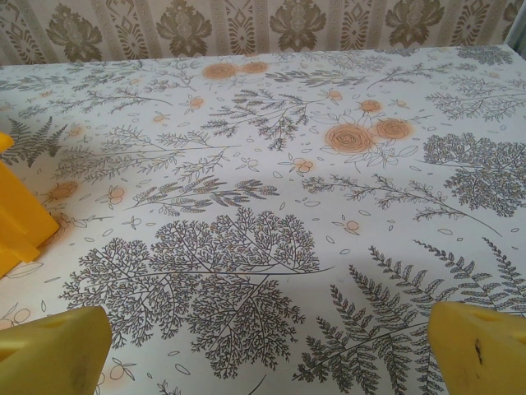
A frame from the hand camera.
Q: How far away is the orange-yellow bin at 26,224 from the hand's fingertips? I need it in centimetres.
A: The orange-yellow bin at 26,224 is located 17.7 cm from the end effector's fingertips.
